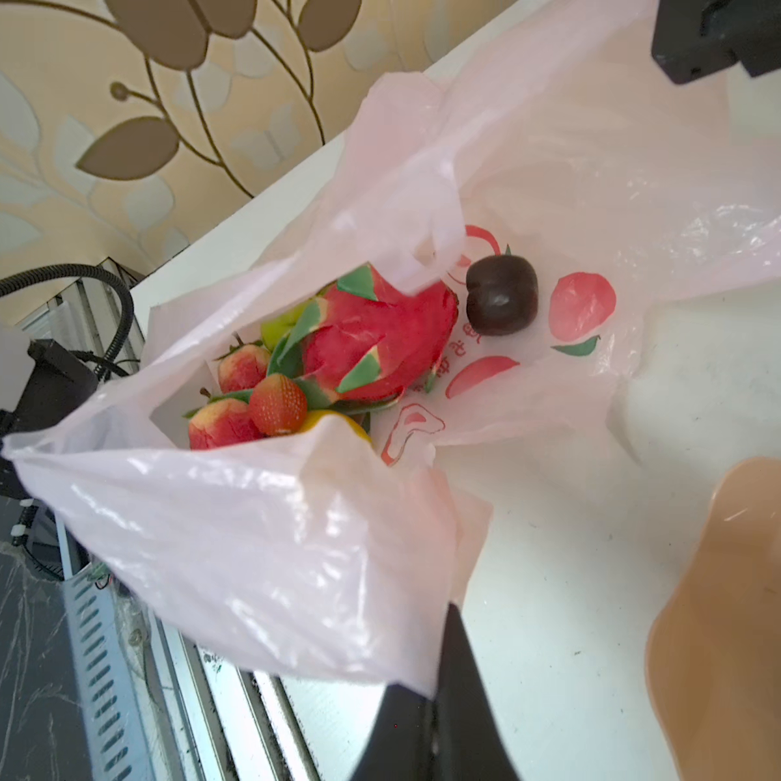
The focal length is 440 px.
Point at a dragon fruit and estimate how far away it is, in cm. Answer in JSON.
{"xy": [369, 337], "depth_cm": 28.0}
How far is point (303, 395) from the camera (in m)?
0.278
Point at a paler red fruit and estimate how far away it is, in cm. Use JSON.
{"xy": [278, 399], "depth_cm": 26.5}
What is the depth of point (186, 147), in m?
0.559
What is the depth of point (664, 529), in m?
0.277
